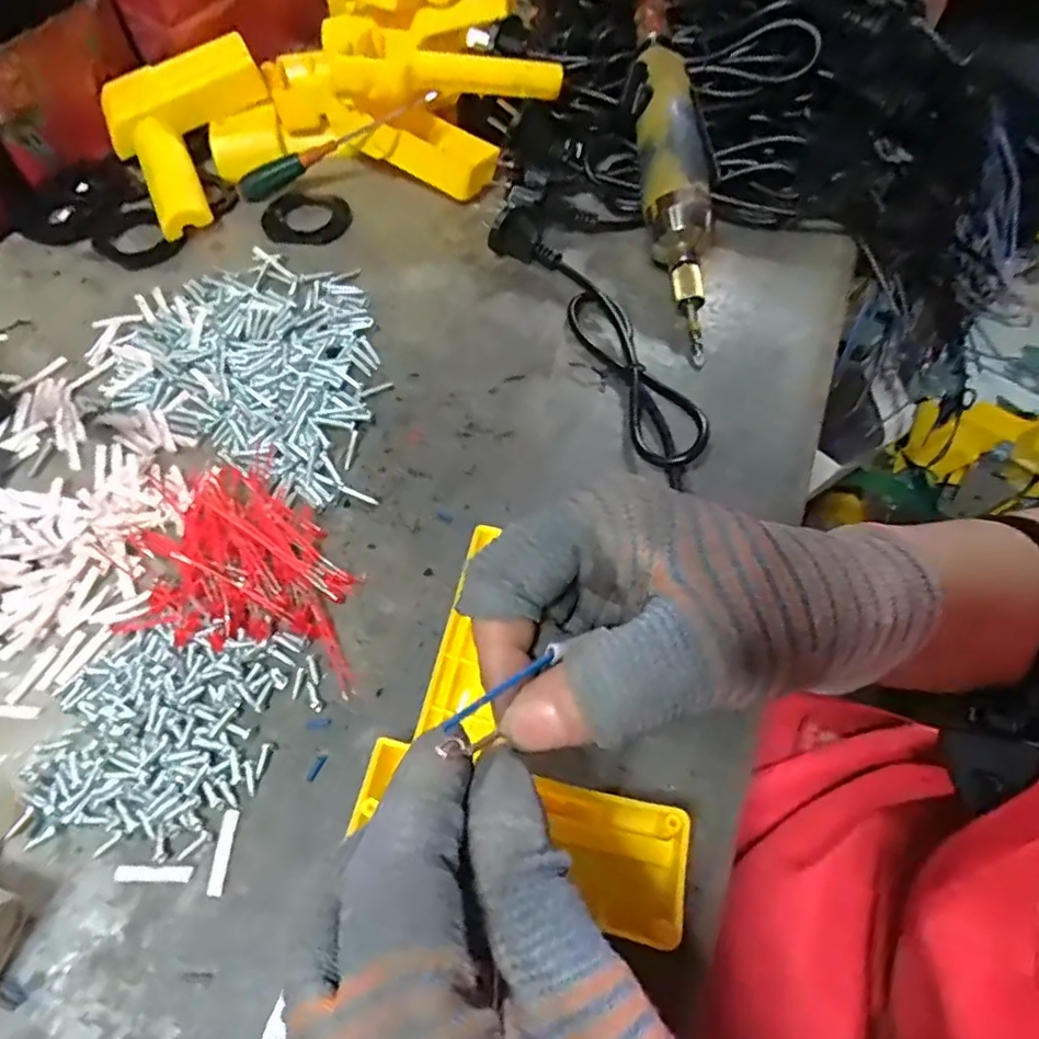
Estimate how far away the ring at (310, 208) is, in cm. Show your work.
Opposite edges: (261, 216), (352, 221)
Physical span parallel to the image plane ≈ 6.3 cm
Span in pixels = √((352 − 261)² + (221 − 216)²) = 91 px
Focal length ≈ 670 px
Distance from the camera = focal length × physical span / span in pixels = 670 × 6.3 / 91 = 46.4 cm
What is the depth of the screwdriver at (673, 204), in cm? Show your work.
Opposite edges: (667, 45), (695, 365)
Physical span parallel to the image plane ≈ 19.6 cm
Span in pixels = √((695 − 667)² + (365 − 45)²) = 321 px
Distance from the camera = focal length × physical span / span in pixels = 670 × 19.6 / 321 = 40.9 cm
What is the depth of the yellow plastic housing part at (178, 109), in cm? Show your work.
Opposite edges: (142, 67), (212, 223)
Physical span parallel to the image plane ≈ 11.7 cm
Span in pixels = √((212 − 142)² + (223 − 67)²) = 171 px
Distance from the camera = focal length × physical span / span in pixels = 670 × 11.7 / 171 = 45.8 cm
